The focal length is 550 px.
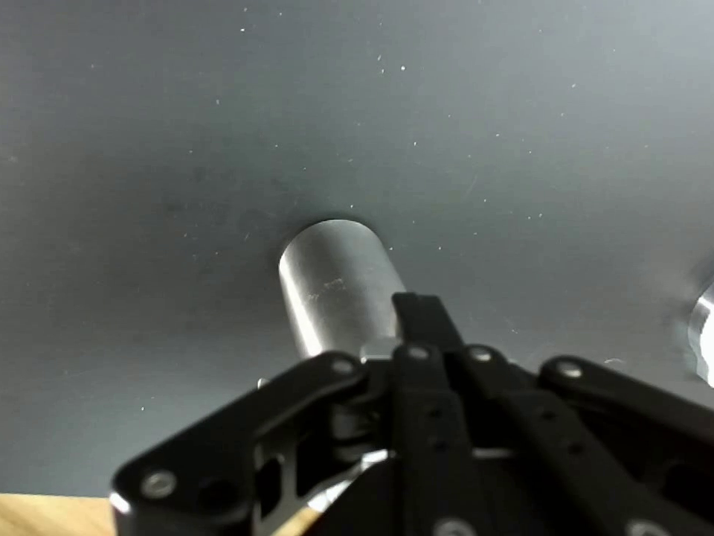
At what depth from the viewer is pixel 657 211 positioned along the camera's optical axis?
1.766ft

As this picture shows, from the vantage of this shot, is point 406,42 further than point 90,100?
Yes

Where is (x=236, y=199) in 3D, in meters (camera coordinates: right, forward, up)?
(-0.098, 0.437, 0.055)

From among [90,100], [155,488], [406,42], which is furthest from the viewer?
[406,42]

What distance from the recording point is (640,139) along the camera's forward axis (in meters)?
0.496

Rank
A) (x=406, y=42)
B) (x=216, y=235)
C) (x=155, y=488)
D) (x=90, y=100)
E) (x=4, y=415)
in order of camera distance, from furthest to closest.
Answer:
(x=4, y=415), (x=216, y=235), (x=406, y=42), (x=90, y=100), (x=155, y=488)

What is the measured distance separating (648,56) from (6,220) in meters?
0.524

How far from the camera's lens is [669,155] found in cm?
51.1

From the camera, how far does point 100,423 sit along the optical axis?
51.1 centimetres

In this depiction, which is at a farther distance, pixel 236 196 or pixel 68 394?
pixel 68 394

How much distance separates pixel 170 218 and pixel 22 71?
0.142m

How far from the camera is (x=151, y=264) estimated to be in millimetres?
446

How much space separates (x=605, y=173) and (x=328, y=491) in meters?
0.467

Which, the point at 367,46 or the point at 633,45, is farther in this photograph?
the point at 633,45

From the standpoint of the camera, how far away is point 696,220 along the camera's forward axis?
0.554 meters

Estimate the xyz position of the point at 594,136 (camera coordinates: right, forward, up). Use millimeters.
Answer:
(202, 484, 113)

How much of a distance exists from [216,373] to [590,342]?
0.395 metres

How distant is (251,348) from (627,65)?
40.1cm

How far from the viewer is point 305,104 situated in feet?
1.358

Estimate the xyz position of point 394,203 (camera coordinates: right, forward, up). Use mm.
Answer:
(31, 470, 55)

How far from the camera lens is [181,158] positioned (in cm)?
41.1

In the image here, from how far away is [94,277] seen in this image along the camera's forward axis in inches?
17.30

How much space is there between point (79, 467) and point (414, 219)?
41.2 centimetres
